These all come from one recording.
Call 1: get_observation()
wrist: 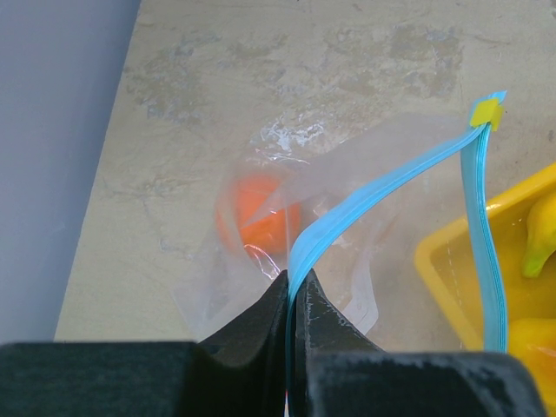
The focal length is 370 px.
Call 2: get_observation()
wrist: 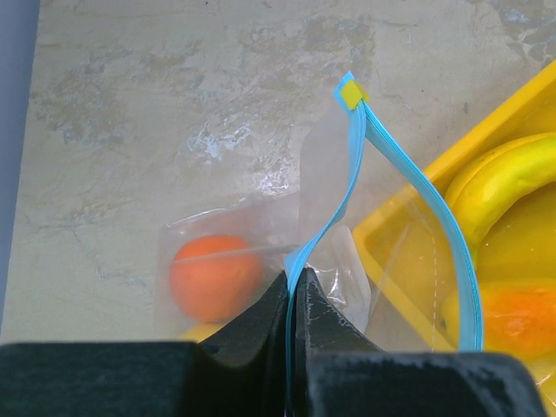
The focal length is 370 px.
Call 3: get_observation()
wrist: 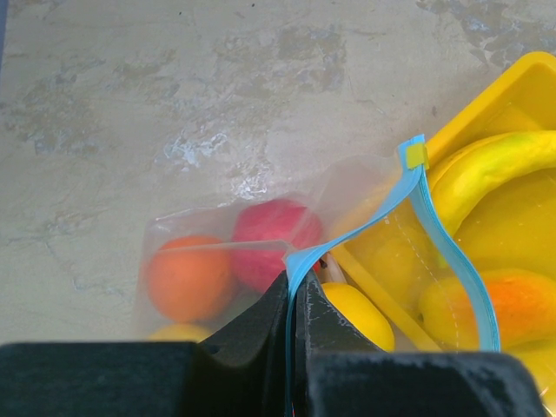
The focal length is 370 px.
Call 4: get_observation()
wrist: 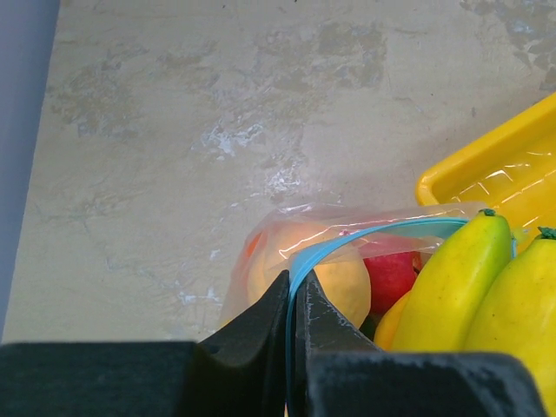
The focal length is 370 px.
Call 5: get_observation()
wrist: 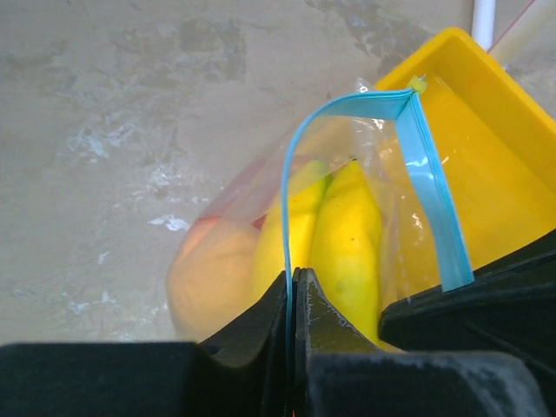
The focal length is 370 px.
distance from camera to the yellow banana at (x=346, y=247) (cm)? 17.3 cm
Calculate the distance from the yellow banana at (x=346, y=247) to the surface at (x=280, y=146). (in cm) 24.3 cm
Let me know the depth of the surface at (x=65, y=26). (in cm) 43.2 cm
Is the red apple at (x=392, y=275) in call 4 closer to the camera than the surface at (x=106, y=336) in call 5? yes
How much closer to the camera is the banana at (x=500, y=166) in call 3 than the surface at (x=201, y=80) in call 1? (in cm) 17.7 cm
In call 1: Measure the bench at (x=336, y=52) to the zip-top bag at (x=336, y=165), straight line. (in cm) 12.8 cm
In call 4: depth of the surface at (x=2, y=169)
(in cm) 43.6 cm
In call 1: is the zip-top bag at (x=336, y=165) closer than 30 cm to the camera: no
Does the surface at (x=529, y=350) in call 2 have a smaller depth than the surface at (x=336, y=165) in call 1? yes
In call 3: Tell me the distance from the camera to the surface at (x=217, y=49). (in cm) 41.8 cm
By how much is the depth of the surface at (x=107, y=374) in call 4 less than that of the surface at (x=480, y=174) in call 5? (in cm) 37.1 cm
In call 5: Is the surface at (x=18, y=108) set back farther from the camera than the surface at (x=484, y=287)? yes
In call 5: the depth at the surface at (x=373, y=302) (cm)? 16.3 cm
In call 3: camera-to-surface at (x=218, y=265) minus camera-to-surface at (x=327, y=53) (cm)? -10.4 cm
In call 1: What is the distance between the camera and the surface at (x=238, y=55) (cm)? 43.2 cm
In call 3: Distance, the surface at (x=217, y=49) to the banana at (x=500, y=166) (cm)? 31.3 cm
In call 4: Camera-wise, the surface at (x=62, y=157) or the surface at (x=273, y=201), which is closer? the surface at (x=273, y=201)
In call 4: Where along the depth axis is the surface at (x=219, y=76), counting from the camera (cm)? 42.0 cm
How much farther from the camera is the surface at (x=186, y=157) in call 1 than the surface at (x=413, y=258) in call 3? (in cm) 9.6 cm
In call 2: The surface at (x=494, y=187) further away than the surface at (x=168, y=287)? no
